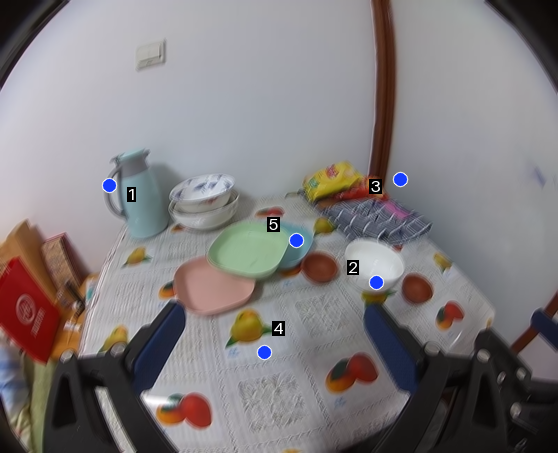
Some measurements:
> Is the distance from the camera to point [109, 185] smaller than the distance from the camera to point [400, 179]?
yes
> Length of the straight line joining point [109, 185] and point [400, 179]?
0.956 m
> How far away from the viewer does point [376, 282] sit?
0.330 m
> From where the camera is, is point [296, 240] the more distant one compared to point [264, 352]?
yes
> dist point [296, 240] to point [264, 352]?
0.278 m
